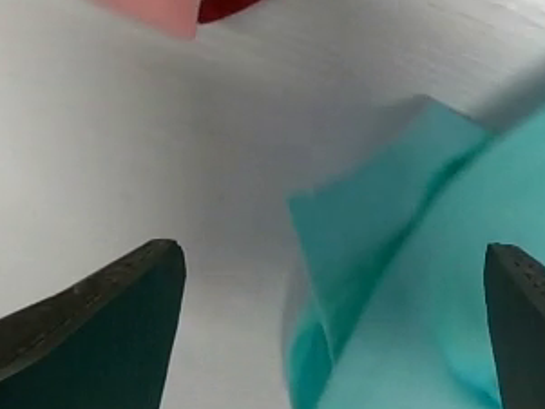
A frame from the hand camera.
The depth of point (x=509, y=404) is 124 millimeters.
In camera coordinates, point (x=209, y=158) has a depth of 227 millimeters.
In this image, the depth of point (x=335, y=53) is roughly 207 millimeters.
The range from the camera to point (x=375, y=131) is 215 millimeters.
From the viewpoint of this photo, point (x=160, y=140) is 227 millimeters away.
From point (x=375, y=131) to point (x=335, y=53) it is 27 millimeters.
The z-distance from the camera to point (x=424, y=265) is 215 millimeters.
